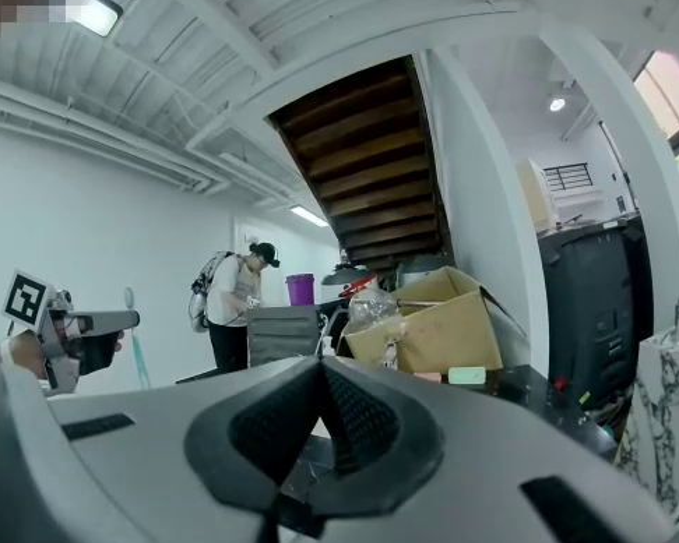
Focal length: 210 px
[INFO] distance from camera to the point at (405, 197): 2.103 meters
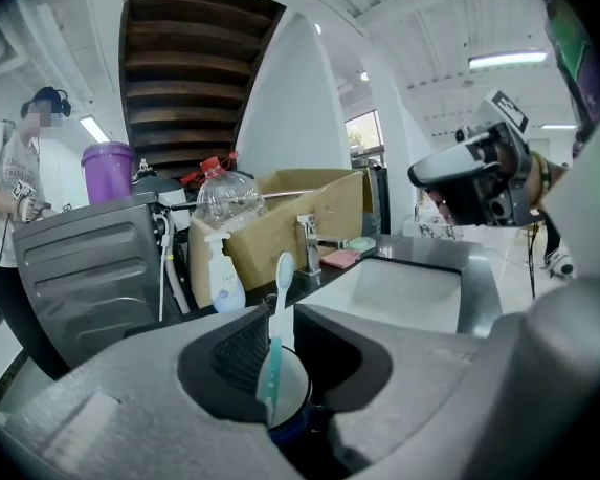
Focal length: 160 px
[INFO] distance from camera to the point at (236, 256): 0.403 meters
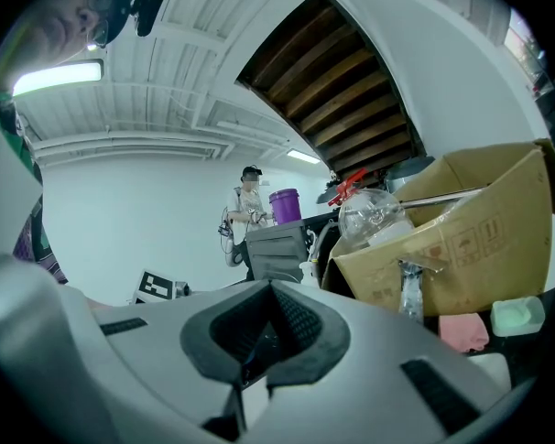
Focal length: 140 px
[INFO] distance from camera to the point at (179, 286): 0.199 meters
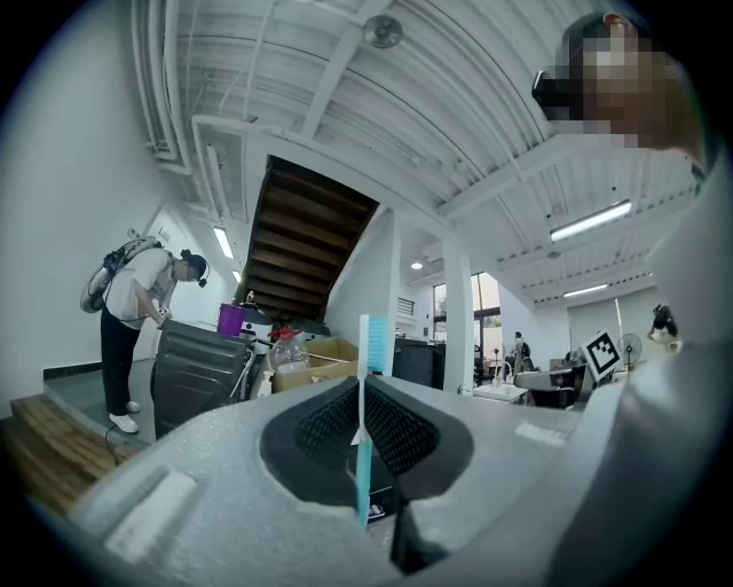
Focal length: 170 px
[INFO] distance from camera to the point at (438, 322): 6.287 meters
